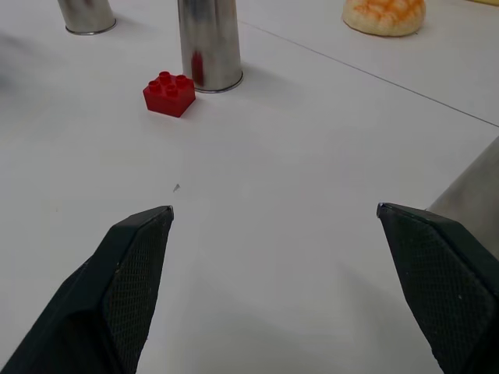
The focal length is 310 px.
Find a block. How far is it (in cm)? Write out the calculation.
Pixel: (169, 93)
Edges: (145, 87), (194, 100)
Apparent span = sqrt((194 - 145)**2 + (100 - 87)**2) = 51 px
Real span ~ 4.1 cm
Depth = focal length * real span / apparent span = 310 * 4.1 / 51 = 24.9 cm
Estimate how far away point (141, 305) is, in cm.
7.3
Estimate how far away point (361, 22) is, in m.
0.359
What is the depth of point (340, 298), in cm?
13.2
